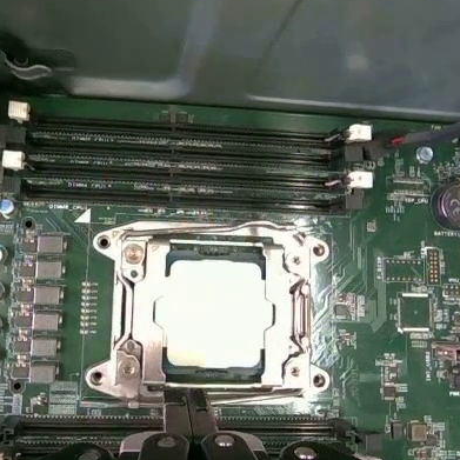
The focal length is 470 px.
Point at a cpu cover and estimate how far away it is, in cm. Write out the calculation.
Position in the image: (214, 241)
Edges: (111, 310), (309, 312)
Span in pixels = √((309 - 111)² + (312 - 310)²) = 198 px
True span ≈ 8.3 cm
Distance = focal length · true span / span in pixels = 470 · 8.3 / 198 = 19.7 cm
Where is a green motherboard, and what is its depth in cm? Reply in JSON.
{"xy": [404, 302], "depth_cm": 20.7}
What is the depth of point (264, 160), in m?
0.207
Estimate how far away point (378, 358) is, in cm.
20.3
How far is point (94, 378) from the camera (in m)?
0.192
